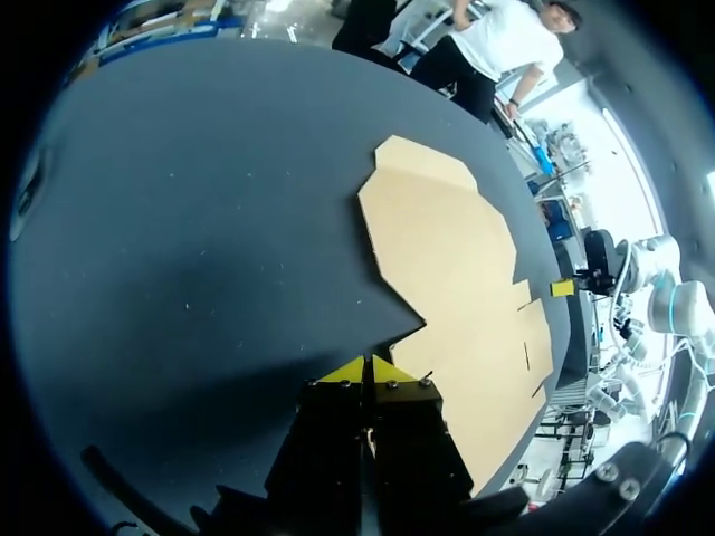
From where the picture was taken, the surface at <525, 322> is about 0.28 m away.
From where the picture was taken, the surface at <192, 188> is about 0.11 m away.
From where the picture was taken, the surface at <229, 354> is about 0.10 m away.
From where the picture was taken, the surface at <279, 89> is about 0.16 m away.
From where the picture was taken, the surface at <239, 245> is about 0.12 m away.
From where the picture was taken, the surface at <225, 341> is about 0.10 m away.
